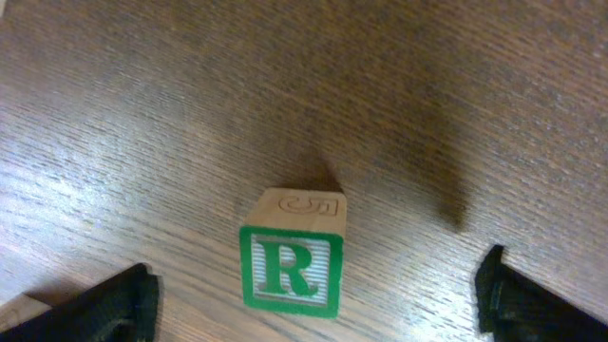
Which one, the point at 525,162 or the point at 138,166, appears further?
the point at 138,166

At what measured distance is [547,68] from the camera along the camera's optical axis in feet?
0.295

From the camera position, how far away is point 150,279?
0.089 metres

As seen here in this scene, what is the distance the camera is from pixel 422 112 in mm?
99

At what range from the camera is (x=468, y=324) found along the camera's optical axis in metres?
0.122

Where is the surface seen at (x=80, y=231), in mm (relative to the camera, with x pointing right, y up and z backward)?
(-100, -27, -138)

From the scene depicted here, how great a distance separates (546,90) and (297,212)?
8.4cm

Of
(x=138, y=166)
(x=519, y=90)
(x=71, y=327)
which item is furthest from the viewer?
(x=138, y=166)

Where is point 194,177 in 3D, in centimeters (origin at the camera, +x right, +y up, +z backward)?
(-4.2, -0.3, -12.0)

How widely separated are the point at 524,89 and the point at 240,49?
90 mm

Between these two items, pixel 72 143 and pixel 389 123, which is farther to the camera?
pixel 72 143

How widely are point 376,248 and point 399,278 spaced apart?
16 mm

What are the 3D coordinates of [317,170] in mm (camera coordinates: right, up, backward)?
(6, 0, -111)

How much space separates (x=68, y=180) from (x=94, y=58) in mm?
54

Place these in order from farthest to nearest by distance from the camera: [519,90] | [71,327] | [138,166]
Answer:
[138,166]
[519,90]
[71,327]

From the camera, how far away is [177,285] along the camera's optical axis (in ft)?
0.454

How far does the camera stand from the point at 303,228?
0.282 feet

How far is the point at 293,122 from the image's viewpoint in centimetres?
10.7

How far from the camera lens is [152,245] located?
0.134 m

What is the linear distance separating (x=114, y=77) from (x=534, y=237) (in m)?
0.160

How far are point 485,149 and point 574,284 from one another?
6.2 centimetres

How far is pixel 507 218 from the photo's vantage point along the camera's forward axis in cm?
10.6
